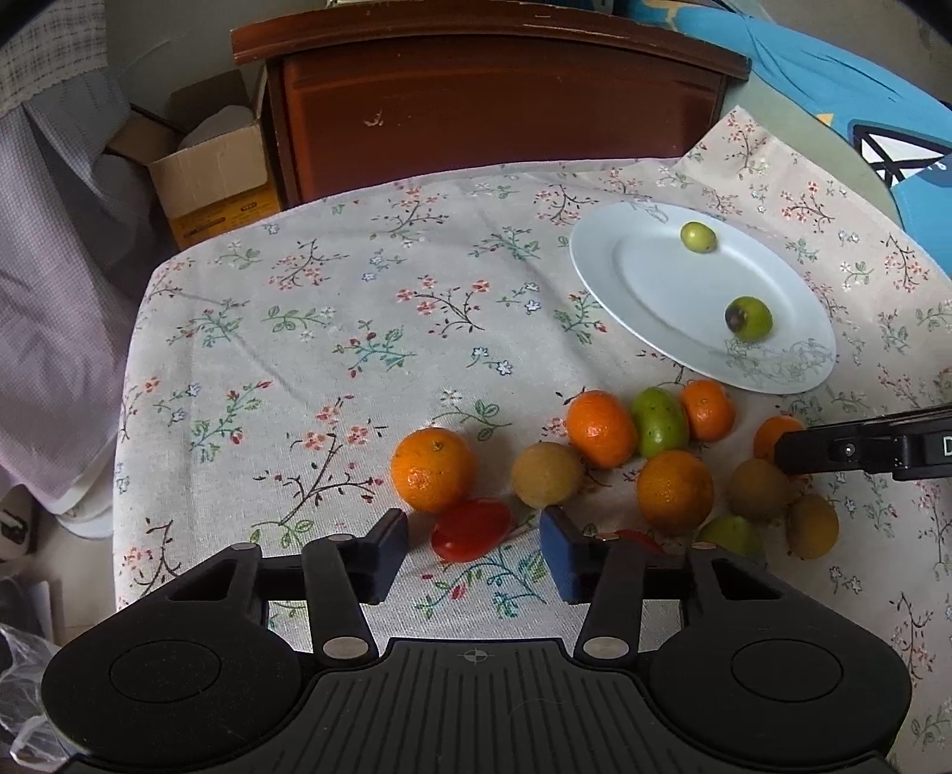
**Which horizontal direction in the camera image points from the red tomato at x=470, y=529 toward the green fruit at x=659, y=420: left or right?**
Right.

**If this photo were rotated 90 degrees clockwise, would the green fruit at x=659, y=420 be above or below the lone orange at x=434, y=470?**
Below.

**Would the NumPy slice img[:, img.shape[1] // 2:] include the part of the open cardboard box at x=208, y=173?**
No.

